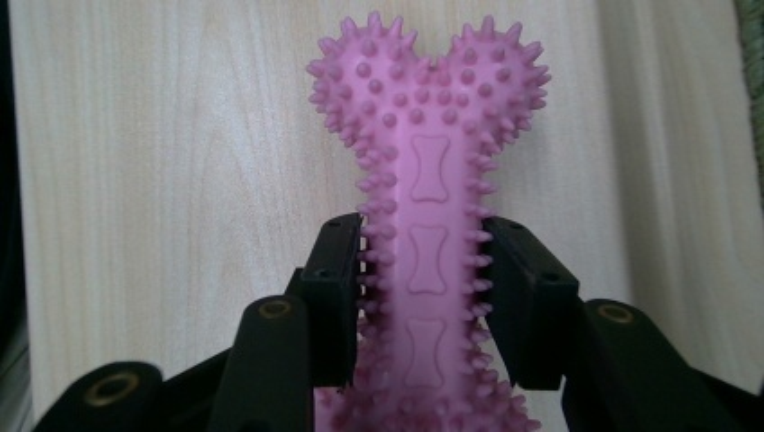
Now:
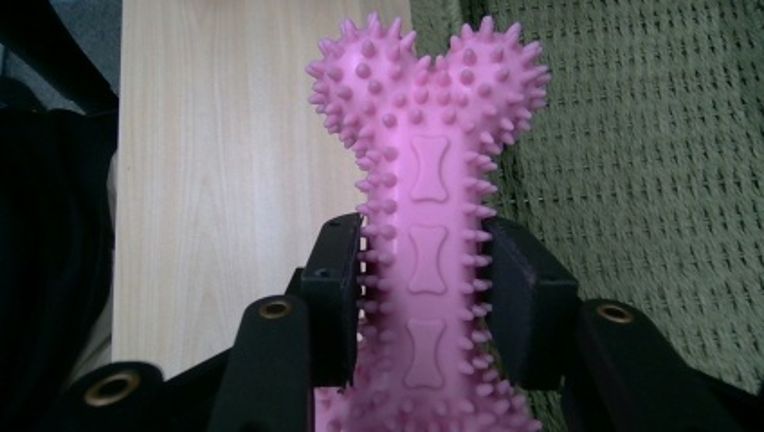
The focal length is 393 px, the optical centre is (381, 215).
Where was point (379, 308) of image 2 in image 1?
moved
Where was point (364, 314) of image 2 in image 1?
moved
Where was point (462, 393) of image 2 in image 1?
moved
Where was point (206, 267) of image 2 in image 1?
[227, 214]
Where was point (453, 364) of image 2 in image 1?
moved
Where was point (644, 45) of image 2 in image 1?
out of view
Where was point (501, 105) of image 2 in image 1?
moved
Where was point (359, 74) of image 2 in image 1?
moved
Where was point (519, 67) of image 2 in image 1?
moved
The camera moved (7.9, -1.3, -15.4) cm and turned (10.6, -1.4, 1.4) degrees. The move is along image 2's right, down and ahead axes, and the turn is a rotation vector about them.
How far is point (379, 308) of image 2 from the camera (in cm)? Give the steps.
Match in image 1: it moved, so can't triangulate
Estimated depth ≈ 7.5 cm
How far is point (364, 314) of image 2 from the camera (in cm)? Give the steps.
Match in image 1: it moved, so can't triangulate
Estimated depth ≈ 7.7 cm
